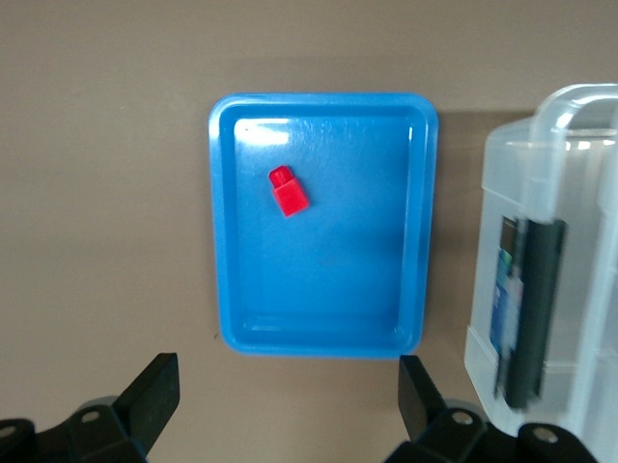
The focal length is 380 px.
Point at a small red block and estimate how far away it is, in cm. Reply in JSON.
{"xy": [288, 191], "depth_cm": 44.8}
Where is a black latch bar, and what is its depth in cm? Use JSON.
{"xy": [530, 309], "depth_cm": 31.9}
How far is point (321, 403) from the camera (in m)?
0.550
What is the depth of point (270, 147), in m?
0.461
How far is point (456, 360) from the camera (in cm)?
52.4
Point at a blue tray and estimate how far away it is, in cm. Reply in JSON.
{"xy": [224, 242], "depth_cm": 47.0}
